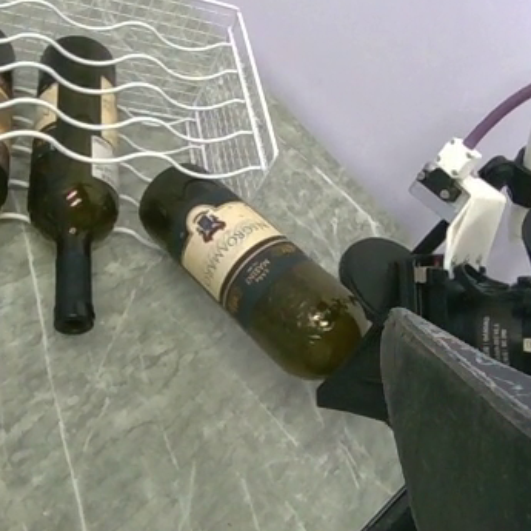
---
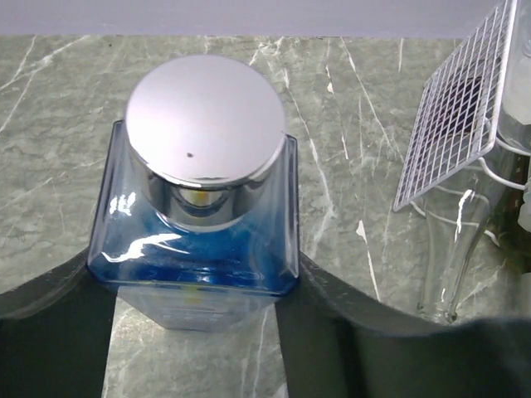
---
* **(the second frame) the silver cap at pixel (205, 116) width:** 1.4 inches
